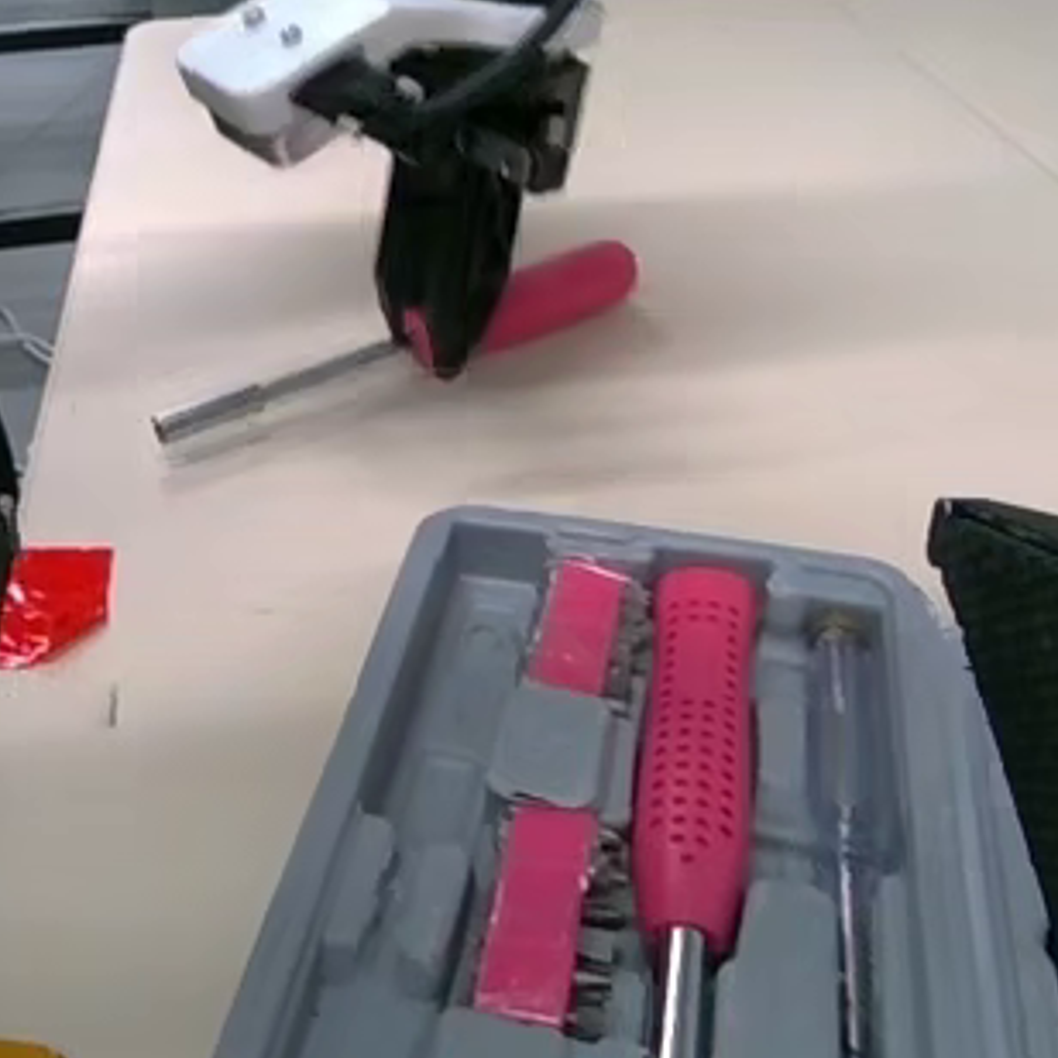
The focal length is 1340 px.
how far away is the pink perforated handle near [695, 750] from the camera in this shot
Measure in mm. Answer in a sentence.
Relative to the camera, the pink perforated handle near [695, 750] sits at a depth of 268 millimeters.
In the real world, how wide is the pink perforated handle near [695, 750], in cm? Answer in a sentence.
A grasp on the pink perforated handle near [695, 750] requires a jaw opening of about 2.2 centimeters.
